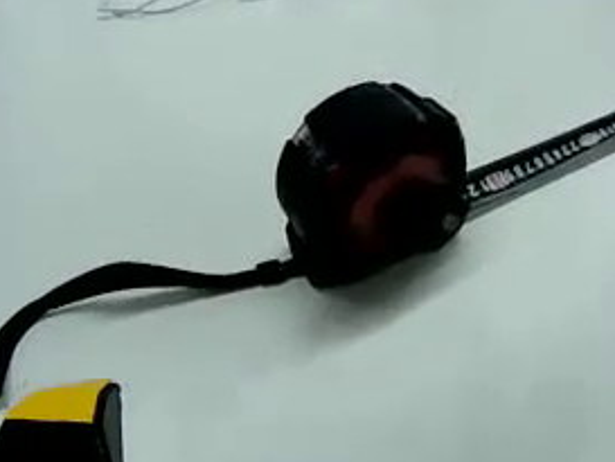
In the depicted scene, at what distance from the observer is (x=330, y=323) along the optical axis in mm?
212

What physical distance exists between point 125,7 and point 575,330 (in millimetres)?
554

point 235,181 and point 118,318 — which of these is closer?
point 118,318

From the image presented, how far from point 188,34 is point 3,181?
238mm

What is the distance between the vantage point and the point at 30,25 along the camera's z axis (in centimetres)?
47.7

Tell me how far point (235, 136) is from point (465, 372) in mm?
207

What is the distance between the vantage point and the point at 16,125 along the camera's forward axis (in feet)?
1.071

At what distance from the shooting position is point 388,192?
0.190 meters

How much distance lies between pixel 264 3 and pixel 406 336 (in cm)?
42.5

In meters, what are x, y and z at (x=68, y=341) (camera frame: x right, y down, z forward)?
(-0.114, 0.054, 0.202)

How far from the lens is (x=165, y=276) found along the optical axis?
213 millimetres

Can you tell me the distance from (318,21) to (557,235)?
1.085 ft

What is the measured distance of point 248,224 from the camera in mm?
256

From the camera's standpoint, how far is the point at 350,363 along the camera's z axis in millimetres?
197

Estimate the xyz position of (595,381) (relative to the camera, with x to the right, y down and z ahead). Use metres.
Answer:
(0.125, 0.073, 0.180)

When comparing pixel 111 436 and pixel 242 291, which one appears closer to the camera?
pixel 111 436

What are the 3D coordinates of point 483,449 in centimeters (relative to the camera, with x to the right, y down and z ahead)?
(6.4, 8.9, 16.6)

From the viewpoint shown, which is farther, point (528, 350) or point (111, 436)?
point (528, 350)

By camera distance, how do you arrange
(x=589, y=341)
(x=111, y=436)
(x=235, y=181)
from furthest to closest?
(x=235, y=181), (x=589, y=341), (x=111, y=436)

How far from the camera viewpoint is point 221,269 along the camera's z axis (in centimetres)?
23.5

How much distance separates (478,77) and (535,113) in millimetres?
65

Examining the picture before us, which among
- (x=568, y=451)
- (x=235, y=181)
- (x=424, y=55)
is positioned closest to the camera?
(x=568, y=451)

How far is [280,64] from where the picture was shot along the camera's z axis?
1.264 ft
